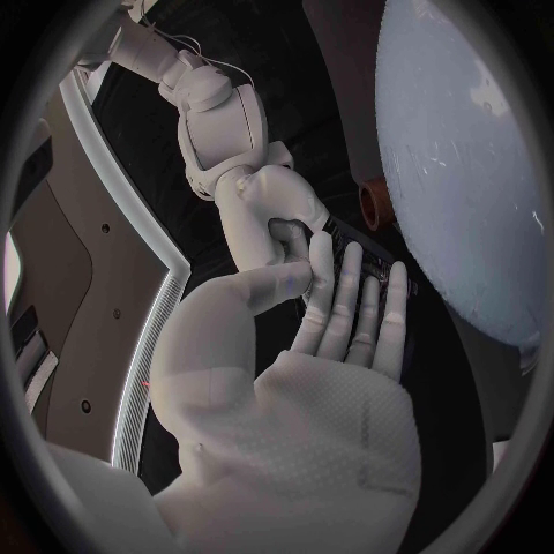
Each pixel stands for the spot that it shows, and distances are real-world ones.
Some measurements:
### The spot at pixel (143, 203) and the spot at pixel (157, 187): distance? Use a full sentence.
The distance of the spot at pixel (143, 203) from the spot at pixel (157, 187) is about 22.6 cm.

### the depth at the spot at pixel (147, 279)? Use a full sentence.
The camera is separated from the spot at pixel (147, 279) by 109.2 cm.

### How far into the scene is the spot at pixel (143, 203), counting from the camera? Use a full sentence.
The camera is separated from the spot at pixel (143, 203) by 109.4 cm.

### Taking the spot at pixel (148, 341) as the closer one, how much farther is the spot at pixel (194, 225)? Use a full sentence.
The distance from the camera to the spot at pixel (194, 225) minus the distance to the spot at pixel (148, 341) comes out to 30.2 cm.

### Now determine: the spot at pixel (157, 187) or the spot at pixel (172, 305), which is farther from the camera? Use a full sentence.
Of the spot at pixel (157, 187) and the spot at pixel (172, 305), the one sitting further away is the spot at pixel (172, 305).

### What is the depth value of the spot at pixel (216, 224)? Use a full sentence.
As far as I can tell, the spot at pixel (216, 224) is 127.6 cm from the camera.

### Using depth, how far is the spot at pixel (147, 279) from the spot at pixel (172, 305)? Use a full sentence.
The 3D distance between the spot at pixel (147, 279) and the spot at pixel (172, 305) comes to 31.3 cm.

